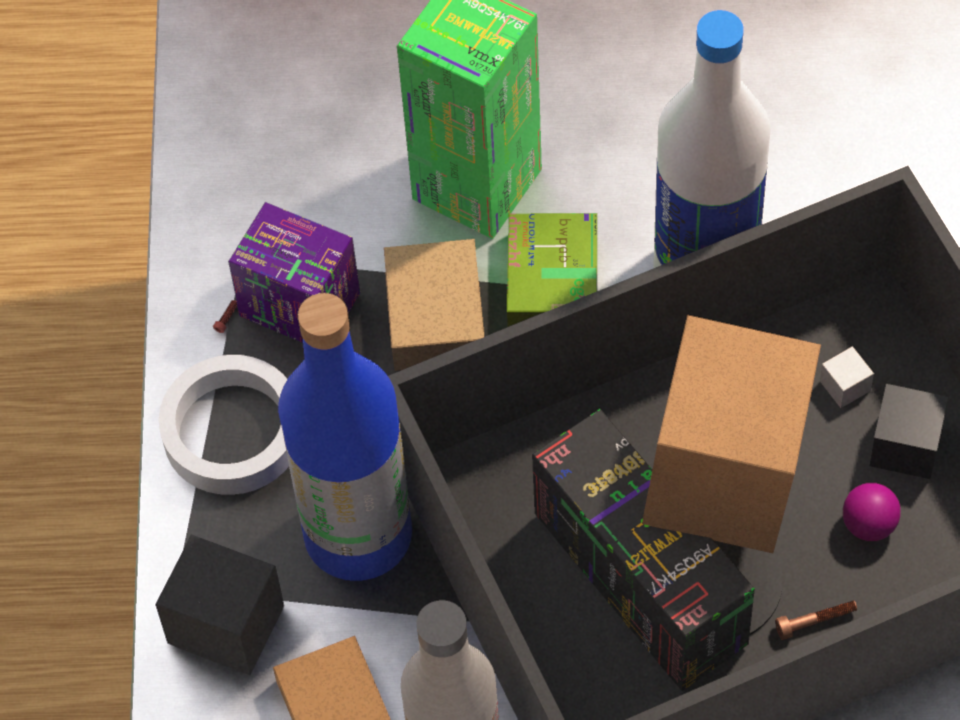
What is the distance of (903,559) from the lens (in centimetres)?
203.5

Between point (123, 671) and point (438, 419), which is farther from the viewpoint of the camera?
point (123, 671)

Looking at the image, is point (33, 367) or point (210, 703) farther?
point (33, 367)

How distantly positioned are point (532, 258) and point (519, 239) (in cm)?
1.9

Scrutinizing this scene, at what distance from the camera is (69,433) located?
110.67 inches

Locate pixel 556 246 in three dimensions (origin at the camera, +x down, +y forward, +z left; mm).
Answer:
(-82, 2139, -55)

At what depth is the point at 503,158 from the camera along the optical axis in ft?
6.933

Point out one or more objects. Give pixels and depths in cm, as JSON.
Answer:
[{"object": "block", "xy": [908, 431], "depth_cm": 203.5}]

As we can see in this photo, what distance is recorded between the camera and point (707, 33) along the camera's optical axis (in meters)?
1.894

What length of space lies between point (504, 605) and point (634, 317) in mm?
256

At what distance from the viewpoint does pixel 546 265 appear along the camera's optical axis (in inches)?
83.91

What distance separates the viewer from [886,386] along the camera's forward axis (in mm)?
2053

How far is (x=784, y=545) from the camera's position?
6.706 feet

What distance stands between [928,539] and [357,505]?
403 millimetres

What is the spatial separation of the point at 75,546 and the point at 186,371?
2.262 ft

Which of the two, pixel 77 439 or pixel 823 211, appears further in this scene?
pixel 77 439

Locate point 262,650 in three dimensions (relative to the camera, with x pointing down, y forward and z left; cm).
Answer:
(19.9, 202.1, 14.9)

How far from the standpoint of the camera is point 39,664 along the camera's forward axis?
2695mm
